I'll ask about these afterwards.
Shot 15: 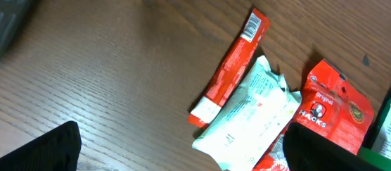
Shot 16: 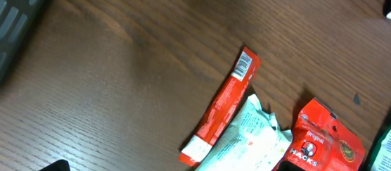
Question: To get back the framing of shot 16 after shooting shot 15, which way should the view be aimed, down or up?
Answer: up

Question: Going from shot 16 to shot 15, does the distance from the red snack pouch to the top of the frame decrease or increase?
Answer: decrease

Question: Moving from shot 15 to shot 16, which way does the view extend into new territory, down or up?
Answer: up

